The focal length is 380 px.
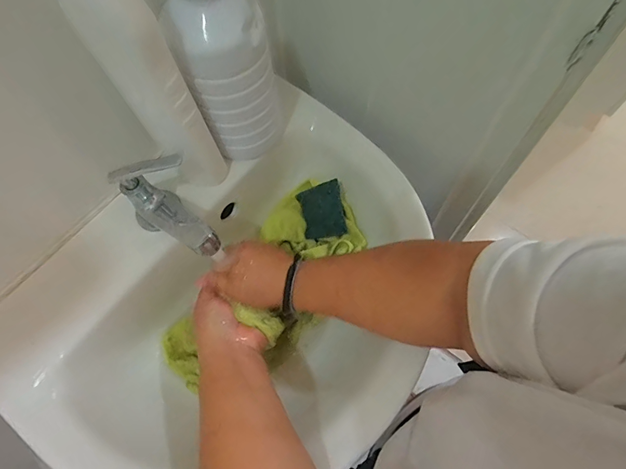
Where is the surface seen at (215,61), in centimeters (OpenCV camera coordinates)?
(-8.5, -15.1, 33.3)

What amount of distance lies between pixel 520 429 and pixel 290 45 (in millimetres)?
501

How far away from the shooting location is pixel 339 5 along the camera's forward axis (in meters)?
0.42

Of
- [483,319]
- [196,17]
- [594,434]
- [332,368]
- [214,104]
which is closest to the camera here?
[594,434]

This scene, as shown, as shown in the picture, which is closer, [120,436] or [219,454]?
[219,454]

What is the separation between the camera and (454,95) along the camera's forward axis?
1.377 feet

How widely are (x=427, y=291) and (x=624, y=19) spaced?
278mm

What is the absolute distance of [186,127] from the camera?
0.36m

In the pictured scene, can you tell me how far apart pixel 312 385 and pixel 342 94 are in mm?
379

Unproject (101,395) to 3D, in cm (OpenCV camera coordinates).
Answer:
(-22.4, 17.1, 40.3)

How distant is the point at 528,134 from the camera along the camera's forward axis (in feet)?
1.45

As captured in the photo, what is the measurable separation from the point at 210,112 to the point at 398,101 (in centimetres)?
23.1

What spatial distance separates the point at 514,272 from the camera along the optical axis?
0.24 m

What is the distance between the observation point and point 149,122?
36.6cm

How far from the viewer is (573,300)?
204 millimetres

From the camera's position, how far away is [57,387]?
381 millimetres

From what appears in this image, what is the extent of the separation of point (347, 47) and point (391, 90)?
74 mm

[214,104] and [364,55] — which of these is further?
[364,55]

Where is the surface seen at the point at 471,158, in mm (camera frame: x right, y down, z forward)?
(204, -97, 486)

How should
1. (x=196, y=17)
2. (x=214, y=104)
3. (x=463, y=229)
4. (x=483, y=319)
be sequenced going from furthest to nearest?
(x=463, y=229)
(x=214, y=104)
(x=196, y=17)
(x=483, y=319)

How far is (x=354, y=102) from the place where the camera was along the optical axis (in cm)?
52.1

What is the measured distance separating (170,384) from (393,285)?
29.8 cm

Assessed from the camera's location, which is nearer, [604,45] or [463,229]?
[604,45]
